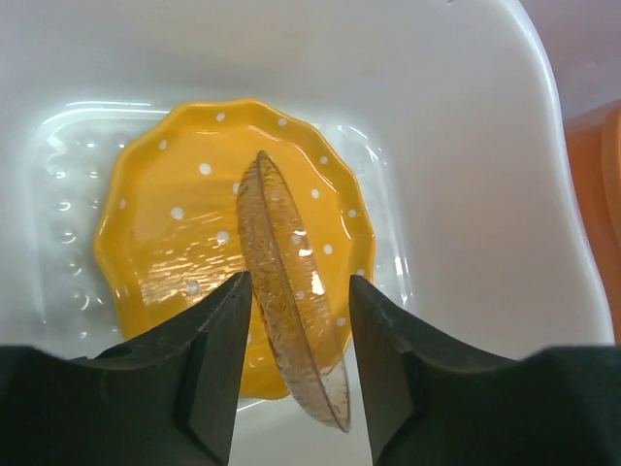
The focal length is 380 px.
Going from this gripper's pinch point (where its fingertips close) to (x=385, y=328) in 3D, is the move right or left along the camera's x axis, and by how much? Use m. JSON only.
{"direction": "right", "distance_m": 0.021}

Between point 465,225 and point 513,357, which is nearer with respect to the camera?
point 513,357

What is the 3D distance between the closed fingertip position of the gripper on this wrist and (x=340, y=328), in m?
0.14

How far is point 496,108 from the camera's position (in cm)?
27.0

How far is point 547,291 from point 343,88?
8.21 inches

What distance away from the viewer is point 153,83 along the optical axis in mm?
232

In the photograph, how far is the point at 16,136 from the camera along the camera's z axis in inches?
7.76

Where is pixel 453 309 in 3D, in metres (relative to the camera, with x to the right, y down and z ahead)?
(0.126, 0.061, 0.318)

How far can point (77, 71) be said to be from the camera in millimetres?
202

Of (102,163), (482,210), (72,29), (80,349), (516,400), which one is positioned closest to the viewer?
(516,400)

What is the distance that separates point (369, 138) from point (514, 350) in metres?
0.20

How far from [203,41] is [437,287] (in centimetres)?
26.0

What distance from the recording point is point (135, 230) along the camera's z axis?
21.7 centimetres

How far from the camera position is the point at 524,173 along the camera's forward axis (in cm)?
26.9

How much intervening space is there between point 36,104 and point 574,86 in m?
0.56

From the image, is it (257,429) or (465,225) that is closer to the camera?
(257,429)

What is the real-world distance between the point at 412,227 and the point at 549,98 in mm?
141

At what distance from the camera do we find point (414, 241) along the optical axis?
344 millimetres

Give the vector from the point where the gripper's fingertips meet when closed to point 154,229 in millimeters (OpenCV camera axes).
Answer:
(-86, -22, 75)

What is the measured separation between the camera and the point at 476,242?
300 mm

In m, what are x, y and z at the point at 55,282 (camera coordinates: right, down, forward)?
(-0.132, 0.025, 0.202)

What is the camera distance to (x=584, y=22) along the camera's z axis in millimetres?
339

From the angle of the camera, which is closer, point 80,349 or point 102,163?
point 80,349

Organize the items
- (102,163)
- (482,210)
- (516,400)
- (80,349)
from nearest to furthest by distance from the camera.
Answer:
(516,400) < (80,349) < (102,163) < (482,210)

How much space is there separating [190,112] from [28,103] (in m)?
0.08

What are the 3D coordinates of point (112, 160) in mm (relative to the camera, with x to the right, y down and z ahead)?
(-115, -46, 227)

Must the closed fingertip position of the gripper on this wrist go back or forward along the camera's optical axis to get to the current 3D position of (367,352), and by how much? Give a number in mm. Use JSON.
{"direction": "back", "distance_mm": 41}
